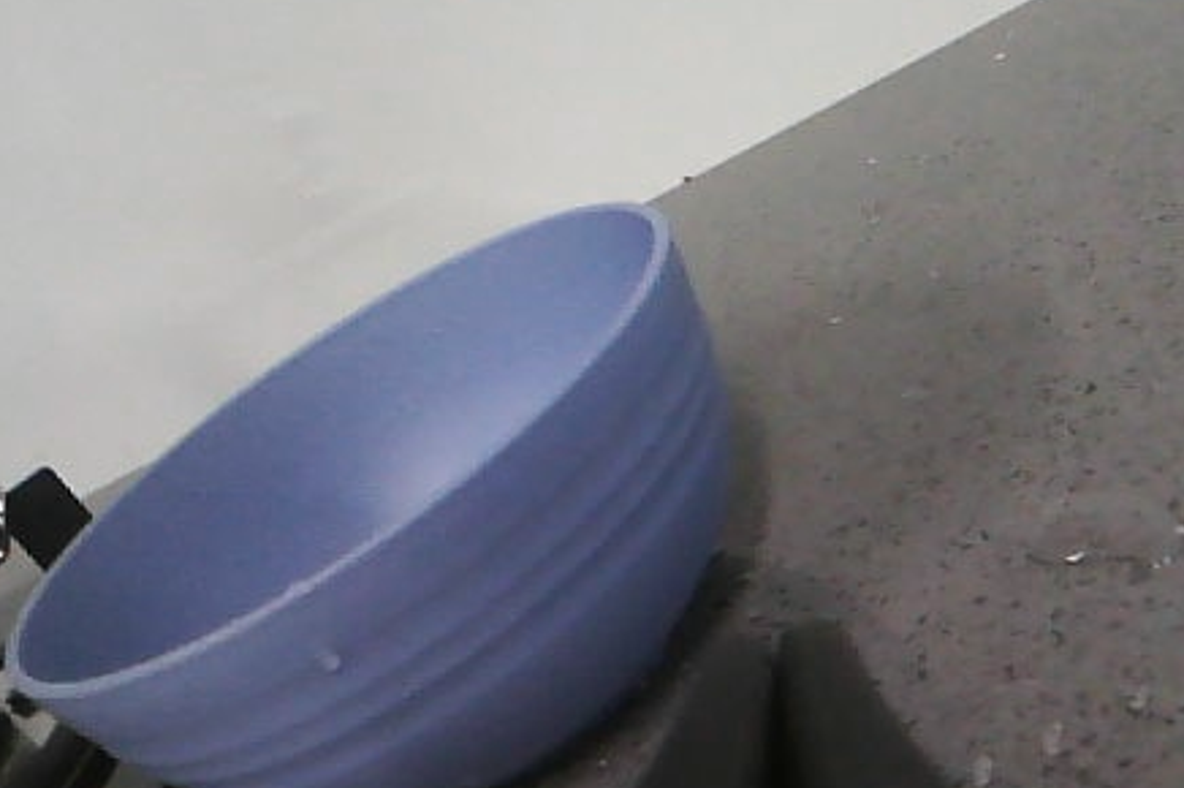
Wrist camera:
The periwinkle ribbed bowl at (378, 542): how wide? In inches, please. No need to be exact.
Approx. 5 inches.
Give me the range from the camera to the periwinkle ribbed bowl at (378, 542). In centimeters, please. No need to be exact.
Approx. 20 centimeters.
